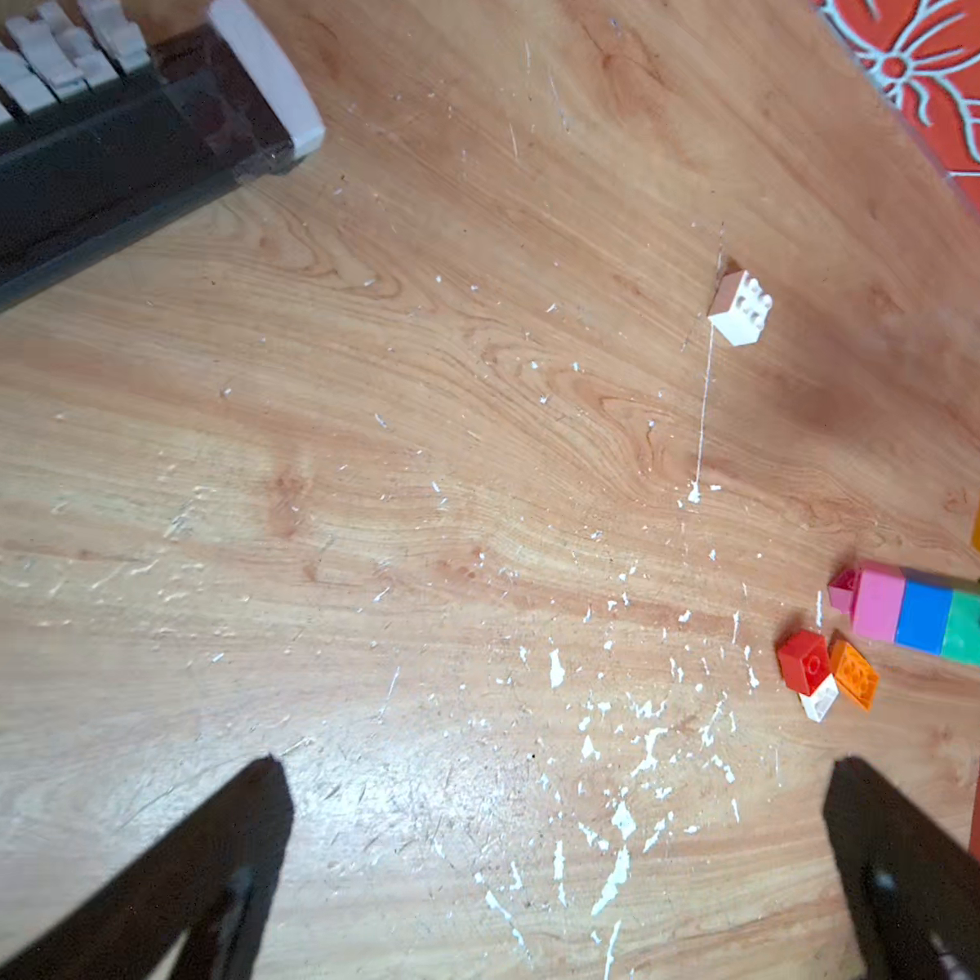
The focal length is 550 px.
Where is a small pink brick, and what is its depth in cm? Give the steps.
Position in the image: (881, 583)
Endpoints: (873, 638), (882, 564)
Size in the image = √((882 − 873)² + (638 − 564)²) = 75 px
True size ≈ 3.7 cm
Distance from the camera = focal length × true size / size in the image = 550 × 3.7 / 75 = 27.1 cm
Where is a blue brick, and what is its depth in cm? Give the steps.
Position in the image: (924, 607)
Endpoints: (917, 649), (930, 586)
Size in the image = √((930 − 917)² + (649 − 586)²) = 64 px
True size ≈ 3.1 cm
Distance from the camera = focal length × true size / size in the image = 550 × 3.1 / 64 = 26.6 cm
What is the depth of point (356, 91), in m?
0.24
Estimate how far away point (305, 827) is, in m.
0.24
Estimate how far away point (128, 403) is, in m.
0.20
